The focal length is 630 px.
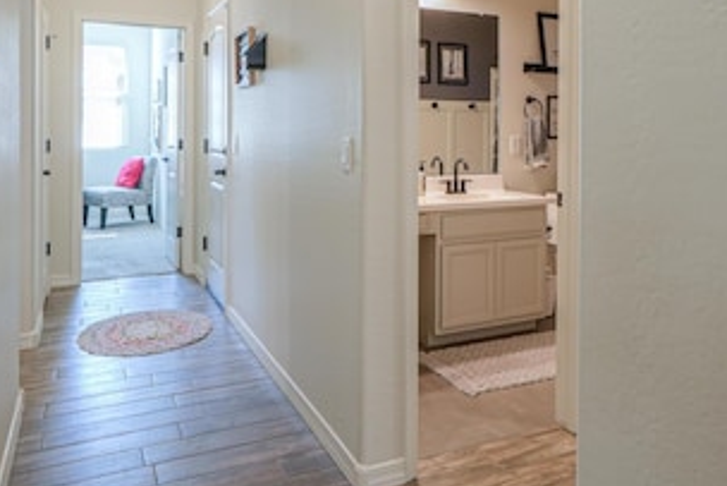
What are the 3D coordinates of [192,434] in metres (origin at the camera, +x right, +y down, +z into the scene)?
(-0.66, 0.72, 2.74)

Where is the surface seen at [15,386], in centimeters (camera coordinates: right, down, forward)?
(-136, 53, 278)

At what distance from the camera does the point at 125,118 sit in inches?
353

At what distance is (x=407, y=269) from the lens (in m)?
2.23

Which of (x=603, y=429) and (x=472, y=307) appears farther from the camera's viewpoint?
(x=472, y=307)

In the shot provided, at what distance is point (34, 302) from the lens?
3.86 m

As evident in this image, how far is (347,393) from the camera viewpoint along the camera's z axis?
7.81 ft

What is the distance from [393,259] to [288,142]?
3.13ft

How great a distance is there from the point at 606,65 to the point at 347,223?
137 centimetres

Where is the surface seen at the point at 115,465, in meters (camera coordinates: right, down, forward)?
(-0.87, 0.77, 2.54)

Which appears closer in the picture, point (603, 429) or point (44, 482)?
point (603, 429)

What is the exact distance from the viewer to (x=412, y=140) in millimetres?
2154

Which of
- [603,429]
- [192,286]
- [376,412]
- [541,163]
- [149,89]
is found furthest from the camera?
[149,89]

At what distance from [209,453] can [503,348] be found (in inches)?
67.6

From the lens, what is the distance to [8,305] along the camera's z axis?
2450 mm

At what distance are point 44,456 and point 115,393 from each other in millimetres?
541

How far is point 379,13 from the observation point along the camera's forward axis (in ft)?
6.67

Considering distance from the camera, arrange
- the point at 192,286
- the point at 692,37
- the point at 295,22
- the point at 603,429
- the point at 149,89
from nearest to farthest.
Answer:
the point at 692,37 < the point at 603,429 < the point at 295,22 < the point at 192,286 < the point at 149,89

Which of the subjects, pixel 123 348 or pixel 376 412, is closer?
pixel 376 412

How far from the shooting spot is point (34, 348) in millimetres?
3766

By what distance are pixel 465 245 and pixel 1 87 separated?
226cm

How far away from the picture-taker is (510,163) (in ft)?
13.6

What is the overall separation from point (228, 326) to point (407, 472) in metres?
2.04
